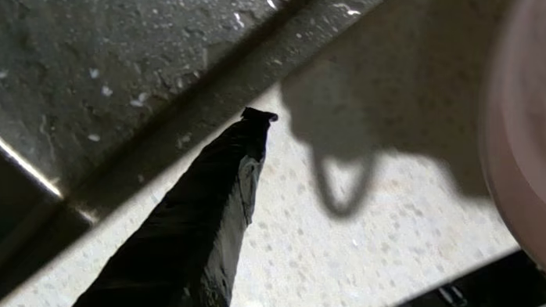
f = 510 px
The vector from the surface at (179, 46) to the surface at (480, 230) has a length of 21.4 cm.
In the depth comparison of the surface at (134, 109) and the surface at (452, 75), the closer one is the surface at (452, 75).
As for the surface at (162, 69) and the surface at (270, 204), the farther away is the surface at (162, 69).
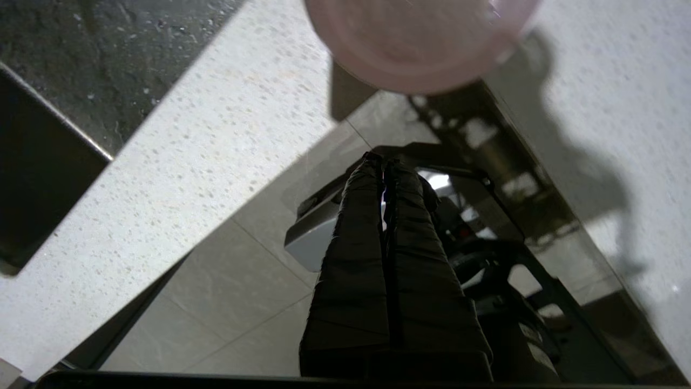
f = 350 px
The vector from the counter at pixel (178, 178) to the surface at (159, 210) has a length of 4.2 cm.
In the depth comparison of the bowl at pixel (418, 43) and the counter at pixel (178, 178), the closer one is the bowl.
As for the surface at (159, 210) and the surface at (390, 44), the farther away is the surface at (159, 210).
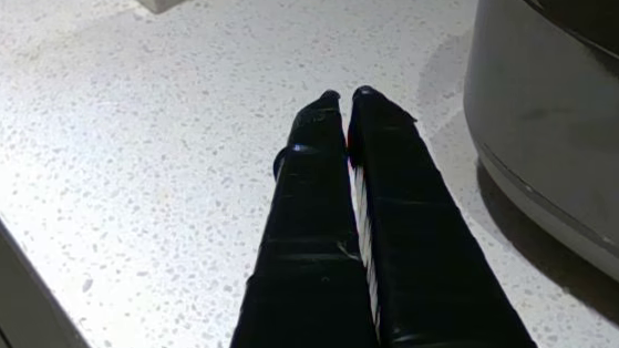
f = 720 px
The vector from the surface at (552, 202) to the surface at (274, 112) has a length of 19.5 cm.
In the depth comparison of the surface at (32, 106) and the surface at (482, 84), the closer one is the surface at (482, 84).
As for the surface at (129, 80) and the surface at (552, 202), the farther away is the surface at (129, 80).
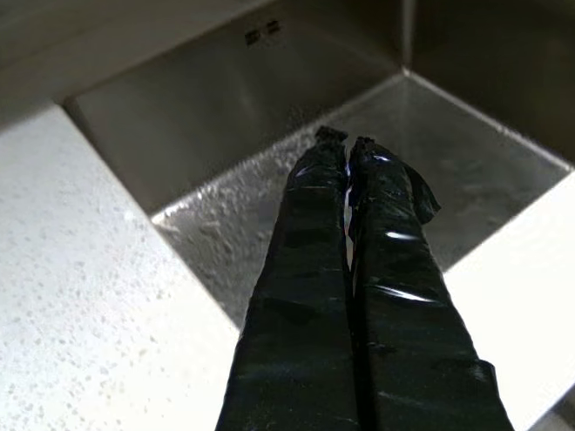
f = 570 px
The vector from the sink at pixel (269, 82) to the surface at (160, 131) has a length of 15.5 cm.
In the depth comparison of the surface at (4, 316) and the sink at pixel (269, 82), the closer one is the surface at (4, 316).
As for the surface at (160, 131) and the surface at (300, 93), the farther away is the surface at (300, 93).
